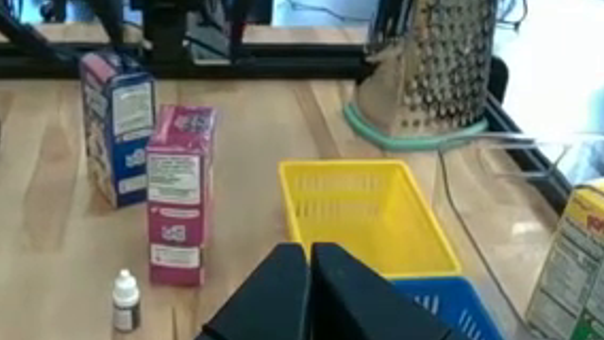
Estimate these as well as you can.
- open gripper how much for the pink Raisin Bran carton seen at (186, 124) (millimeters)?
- 44 millimeters.
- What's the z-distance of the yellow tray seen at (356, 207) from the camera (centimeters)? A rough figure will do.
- 61 centimeters.
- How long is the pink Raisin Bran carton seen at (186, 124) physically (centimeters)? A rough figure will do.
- 13 centimeters.
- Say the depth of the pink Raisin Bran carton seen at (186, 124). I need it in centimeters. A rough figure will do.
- 50 centimeters.
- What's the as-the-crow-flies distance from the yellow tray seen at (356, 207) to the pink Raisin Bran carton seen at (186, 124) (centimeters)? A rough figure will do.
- 19 centimeters.
